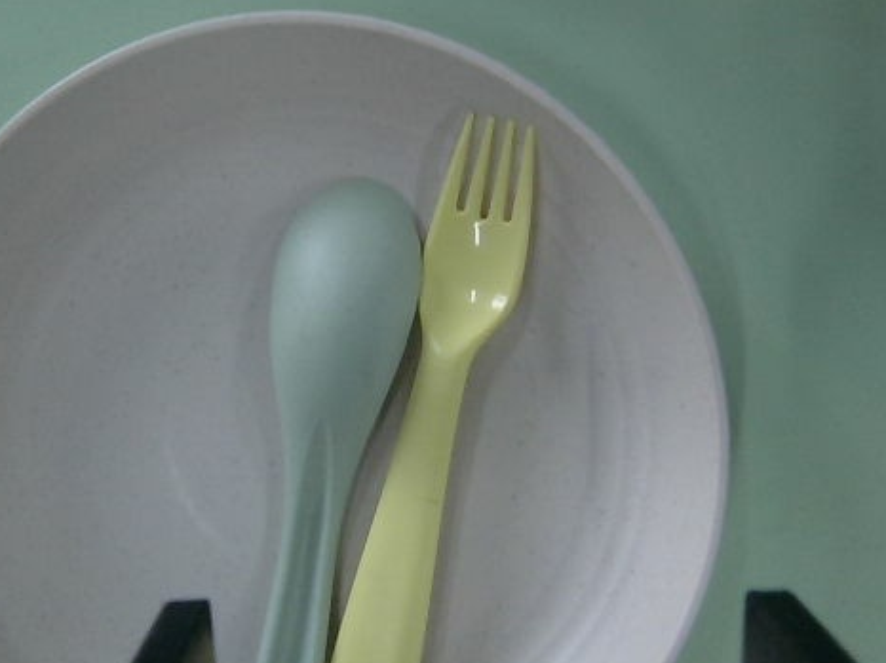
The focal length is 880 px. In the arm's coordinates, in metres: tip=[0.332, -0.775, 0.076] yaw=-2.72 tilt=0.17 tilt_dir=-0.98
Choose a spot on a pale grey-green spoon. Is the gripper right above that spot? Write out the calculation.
Pale grey-green spoon: at (339, 337)
Spot straight below the gripper: (463, 538)
Error right in the image ≈ -0.029 m
Error up in the image ≈ 0.052 m
Image right, in the arm's axes = (cos(yaw), sin(yaw)) = (cos(-2.72), sin(-2.72)) = (-0.912, -0.409)
Image up, in the arm's axes = (-sin(yaw), cos(yaw)) = (0.409, -0.912)
Move = error right × image right + error up × image up = -0.029 × (-0.912, -0.409) + 0.052 × (0.409, -0.912) = (0.048, -0.036) m
New position = tip + move = (0.332, -0.775) + (0.048, -0.036) = (0.380, -0.811) m
Length of the move = √(0.048² + (-0.036)²) = 0.060 m
Lined up (within 0.02 m)? 0.060 ≥ 0.02, so no
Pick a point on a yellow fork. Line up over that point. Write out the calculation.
Yellow fork: at (432, 466)
Spot straight below the gripper: (463, 538)
Error right in the image ≈ -0.008 m
Error up in the image ≈ 0.020 m
Image right, in the arm's axes = (cos(yaw), sin(yaw)) = (cos(-2.72), sin(-2.72)) = (-0.912, -0.409)
Image up, in the arm's axes = (-sin(yaw), cos(yaw)) = (0.409, -0.912)
Move = error right × image right + error up × image up = -0.008 × (-0.912, -0.409) + 0.020 × (0.409, -0.912) = (0.015, -0.015) m
New position = tip + move = (0.332, -0.775) + (0.015, -0.015) = (0.347, -0.790) m
Length of the move = √(0.015² + (-0.015)²) = 0.021 m
Already lined up (within 0.02 m)? 0.021 ≥ 0.02, so no
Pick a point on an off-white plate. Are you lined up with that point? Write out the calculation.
Off-white plate: at (42, 409)
Spot straight below the gripper: (463, 538)
Error right in the image ≈ -0.109 m
Error up in the image ≈ 0.036 m
Image right, in the arm's axes = (cos(yaw), sin(yaw)) = (cos(-2.72), sin(-2.72)) = (-0.912, -0.409)
Image up, in the arm's axes = (-sin(yaw), cos(yaw)) = (0.409, -0.912)
Move = error right × image right + error up × image up = -0.109 × (-0.912, -0.409) + 0.036 × (0.409, -0.912) = (0.114, 0.012) m
New position = tip + move = (0.332, -0.775) + (0.114, 0.012) = (0.446, -0.763) m
Length of the move = √(0.114² + 0.012²) = 0.115 m
Lined up (within 0.02 m)? 0.115 ≥ 0.02, so no
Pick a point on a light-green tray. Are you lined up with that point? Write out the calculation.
Light-green tray: at (858, 90)
Spot straight below the gripper: (463, 538)
Error right in the image ≈ 0.104 m
Error up in the image ≈ 0.114 m
Image right, in the arm's axes = (cos(yaw), sin(yaw)) = (cos(-2.72), sin(-2.72)) = (-0.912, -0.409)
Image up, in the arm's axes = (-sin(yaw), cos(yaw)) = (0.409, -0.912)
Move = error right × image right + error up × image up = 0.104 × (-0.912, -0.409) + 0.114 × (0.409, -0.912) = (-0.048, -0.147) m
New position = tip + move = (0.332, -0.775) + (-0.048, -0.147) = (0.284, -0.922) m
Length of the move = √((-0.048)² + (-0.147)²) = 0.155 m
Lined up (within 0.02 m)? 0.155 ≥ 0.02, so no
